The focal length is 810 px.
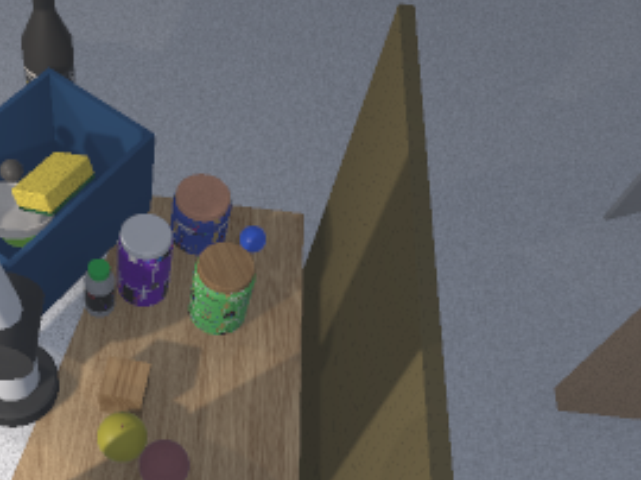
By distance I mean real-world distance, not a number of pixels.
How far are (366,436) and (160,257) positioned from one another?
386 mm

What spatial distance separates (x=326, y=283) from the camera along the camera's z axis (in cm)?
125.9

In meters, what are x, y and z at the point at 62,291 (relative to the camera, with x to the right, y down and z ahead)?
(-0.377, 0.072, 1.153)

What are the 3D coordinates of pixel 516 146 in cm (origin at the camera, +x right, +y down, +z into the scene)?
(53.6, -25.4, 245.0)

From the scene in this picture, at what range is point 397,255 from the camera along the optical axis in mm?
893

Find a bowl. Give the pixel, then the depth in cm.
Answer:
(3, 212), 112.0 cm

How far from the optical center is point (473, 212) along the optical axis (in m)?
2.267

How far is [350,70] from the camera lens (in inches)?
98.51

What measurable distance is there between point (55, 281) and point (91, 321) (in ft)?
0.264

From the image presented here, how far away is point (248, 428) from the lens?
1.103m

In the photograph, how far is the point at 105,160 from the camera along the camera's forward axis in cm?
125.3

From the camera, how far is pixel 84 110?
119.9cm

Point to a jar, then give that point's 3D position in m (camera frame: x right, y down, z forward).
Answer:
[200,212], at (-0.175, -0.040, 1.185)

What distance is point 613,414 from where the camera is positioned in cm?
196.2
